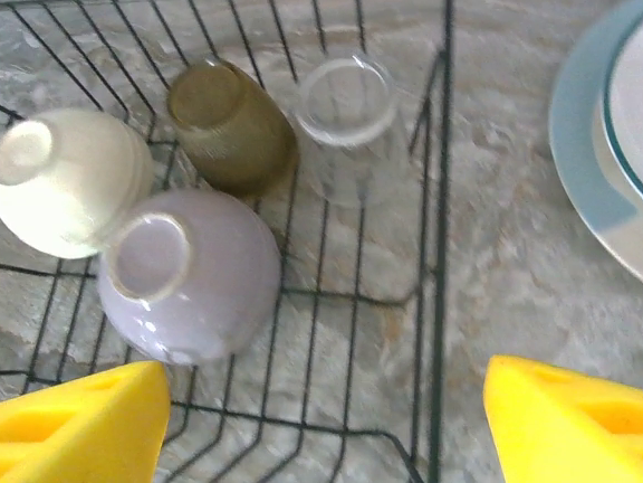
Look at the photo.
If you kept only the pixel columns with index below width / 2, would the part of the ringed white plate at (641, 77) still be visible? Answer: no
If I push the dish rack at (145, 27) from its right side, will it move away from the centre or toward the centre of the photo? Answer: away from the centre
